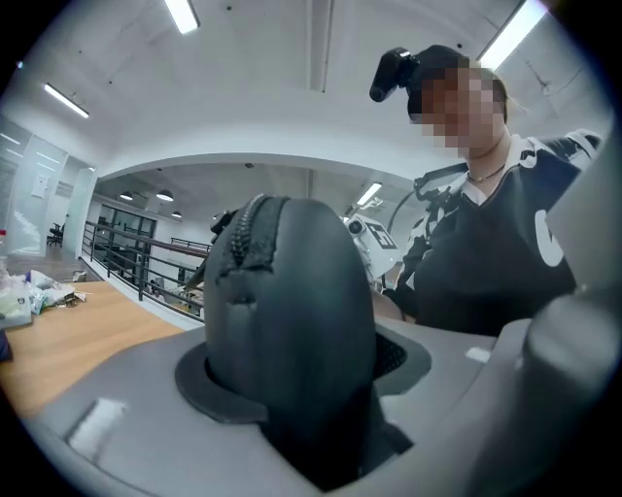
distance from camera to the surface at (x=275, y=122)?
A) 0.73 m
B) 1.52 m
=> B) 1.52 m
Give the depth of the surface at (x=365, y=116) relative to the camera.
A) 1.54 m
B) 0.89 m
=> A) 1.54 m
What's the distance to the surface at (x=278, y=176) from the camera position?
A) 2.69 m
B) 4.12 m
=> B) 4.12 m
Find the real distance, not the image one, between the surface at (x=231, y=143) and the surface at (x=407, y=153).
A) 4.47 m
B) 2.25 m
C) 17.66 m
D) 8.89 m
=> B) 2.25 m
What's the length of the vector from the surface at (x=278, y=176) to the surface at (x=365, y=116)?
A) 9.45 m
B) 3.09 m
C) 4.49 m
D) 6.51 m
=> B) 3.09 m
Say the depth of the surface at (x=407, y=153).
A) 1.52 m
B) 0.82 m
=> A) 1.52 m
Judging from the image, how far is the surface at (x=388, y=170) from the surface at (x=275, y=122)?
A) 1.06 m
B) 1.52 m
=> B) 1.52 m
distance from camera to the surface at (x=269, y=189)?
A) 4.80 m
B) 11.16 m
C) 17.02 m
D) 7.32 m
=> A) 4.80 m
